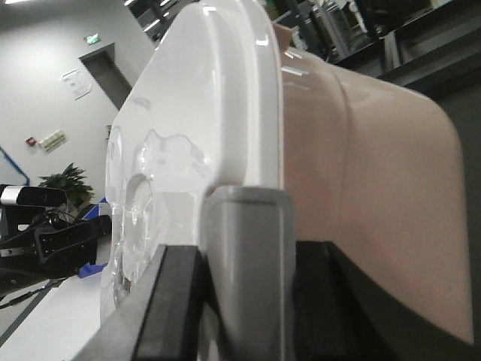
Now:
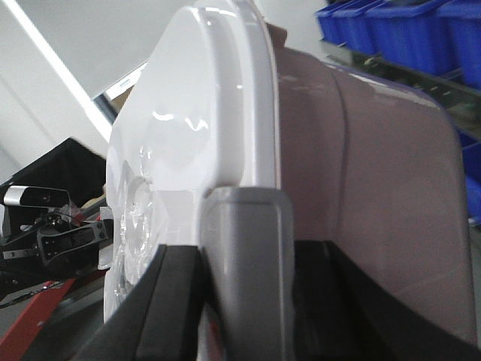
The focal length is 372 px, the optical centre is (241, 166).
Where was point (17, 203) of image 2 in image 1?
[14, 203]
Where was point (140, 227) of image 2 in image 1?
[140, 224]
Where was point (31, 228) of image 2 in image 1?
[28, 227]
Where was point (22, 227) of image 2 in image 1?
[19, 227]
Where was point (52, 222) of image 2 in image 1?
[49, 221]
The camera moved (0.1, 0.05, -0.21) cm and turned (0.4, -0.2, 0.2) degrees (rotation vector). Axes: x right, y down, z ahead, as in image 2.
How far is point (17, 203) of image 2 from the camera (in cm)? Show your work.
Same point in image 1: (14, 203)
Lens distortion: small
Corrected for the turn = (14, 203) rotated by (-0.4, 0.2, -0.2) degrees = (16, 206)
Shift in y = 206 - 203 = 3 px, too small to triangulate
Estimated depth ≈ 40.7 cm
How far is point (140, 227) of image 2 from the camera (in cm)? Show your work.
Same point in image 1: (140, 224)
Lens distortion: small
Corrected for the turn = (140, 224) rotated by (-0.4, 0.2, -0.2) degrees = (141, 227)
Shift in x = 141 - 140 = 1 px, too small to triangulate
Estimated depth ≈ 19.0 cm
